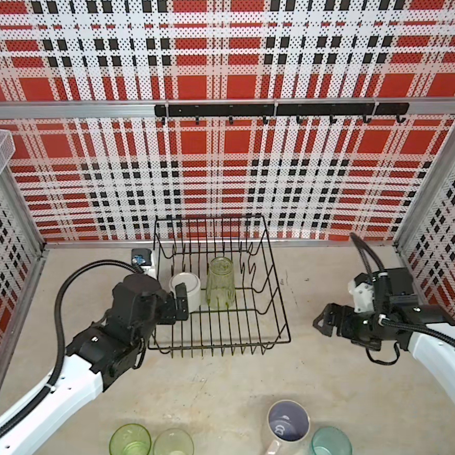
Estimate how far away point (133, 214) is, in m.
1.208
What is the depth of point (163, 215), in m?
1.225
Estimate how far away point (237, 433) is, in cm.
85.7
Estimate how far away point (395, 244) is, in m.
1.260
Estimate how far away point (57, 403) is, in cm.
47.7
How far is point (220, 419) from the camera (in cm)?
88.6
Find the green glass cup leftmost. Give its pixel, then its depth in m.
(130, 445), 0.831 m
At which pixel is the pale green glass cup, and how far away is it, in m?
(173, 443), 0.739 m
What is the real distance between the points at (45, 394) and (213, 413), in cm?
49.6
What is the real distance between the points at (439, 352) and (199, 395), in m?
0.540
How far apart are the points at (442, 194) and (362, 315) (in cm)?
57.5
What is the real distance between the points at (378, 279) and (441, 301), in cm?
53.4
